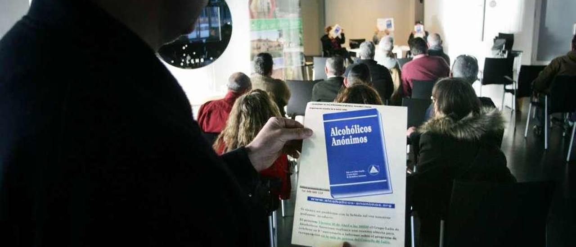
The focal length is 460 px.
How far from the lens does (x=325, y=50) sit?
1195 centimetres

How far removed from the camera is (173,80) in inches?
20.7

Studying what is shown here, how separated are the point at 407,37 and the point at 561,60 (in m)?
10.1

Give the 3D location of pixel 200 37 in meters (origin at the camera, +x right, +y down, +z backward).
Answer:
(-0.94, -0.91, -4.93)

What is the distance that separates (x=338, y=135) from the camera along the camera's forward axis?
1.16m

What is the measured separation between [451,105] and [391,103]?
237 centimetres

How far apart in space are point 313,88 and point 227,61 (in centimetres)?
123

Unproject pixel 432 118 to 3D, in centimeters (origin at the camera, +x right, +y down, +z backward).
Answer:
(86, -3, -277)

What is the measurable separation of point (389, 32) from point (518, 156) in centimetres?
814

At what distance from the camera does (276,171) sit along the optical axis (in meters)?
2.80

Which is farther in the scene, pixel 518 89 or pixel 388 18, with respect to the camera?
pixel 388 18

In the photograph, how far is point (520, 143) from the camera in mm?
5473

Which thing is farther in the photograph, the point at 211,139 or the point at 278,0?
the point at 278,0

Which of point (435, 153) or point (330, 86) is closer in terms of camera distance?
point (435, 153)

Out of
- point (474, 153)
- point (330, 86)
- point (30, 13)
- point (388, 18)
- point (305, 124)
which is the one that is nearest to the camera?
point (30, 13)

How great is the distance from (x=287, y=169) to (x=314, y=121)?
176 cm

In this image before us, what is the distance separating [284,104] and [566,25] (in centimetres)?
565

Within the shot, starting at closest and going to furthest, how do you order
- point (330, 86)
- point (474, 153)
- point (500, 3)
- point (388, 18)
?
point (474, 153) < point (330, 86) < point (500, 3) < point (388, 18)

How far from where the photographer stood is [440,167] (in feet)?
7.97

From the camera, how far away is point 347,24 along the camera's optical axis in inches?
594

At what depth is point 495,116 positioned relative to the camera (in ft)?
7.86

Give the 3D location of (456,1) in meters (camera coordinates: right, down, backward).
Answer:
(3.22, -2.34, -8.87)

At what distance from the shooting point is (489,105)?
3496mm
